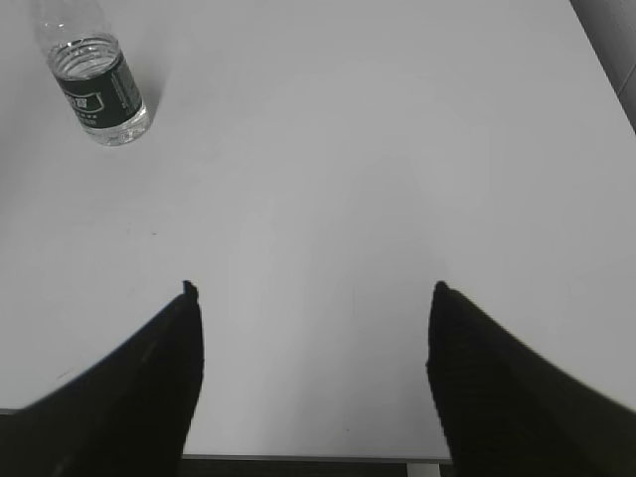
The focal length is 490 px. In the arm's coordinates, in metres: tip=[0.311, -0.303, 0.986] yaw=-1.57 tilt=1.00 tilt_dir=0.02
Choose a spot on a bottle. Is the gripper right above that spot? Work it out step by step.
Bottle: at (80, 49)
Where the gripper would land: (316, 451)
Error right in the image: about -0.181 m
Error up in the image: about 0.278 m
Image right, in the arm's axes = (cos(yaw), sin(yaw)) = (cos(-1.57), sin(-1.57)) = (0.001, -1.000)
Image up, in the arm's axes = (-sin(yaw), cos(yaw)) = (1.000, 0.001)
Move = error right * image right + error up * image up = -0.181 * (0.001, -1.000) + 0.278 * (1.000, 0.001) = (0.278, 0.181) m
Goal = tip + move = (0.311, -0.303) + (0.278, 0.181) = (0.589, -0.122) m
Length of the move = sqrt(0.278^2 + 0.181^2) = 0.332 m
Lined up (within 0.02 m)? 0.332 >= 0.02, so no
